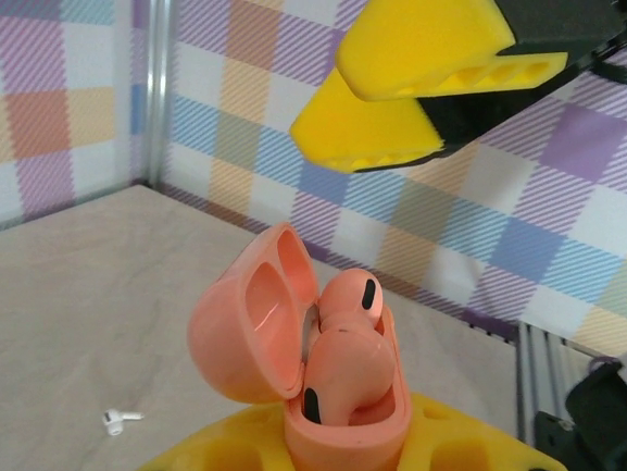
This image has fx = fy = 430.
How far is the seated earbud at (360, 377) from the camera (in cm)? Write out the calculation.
Actual size ≈ 1.5 cm
Edges: (305, 368), (391, 382)
Apparent size = sqrt((391 - 305)^2 + (382 - 368)^2) = 87 px
Depth = focal length * actual size / apparent size = 430 * 1.5 / 87 = 7.4 cm
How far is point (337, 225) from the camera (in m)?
0.768
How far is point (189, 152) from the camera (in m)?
0.808
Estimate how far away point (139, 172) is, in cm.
82.2
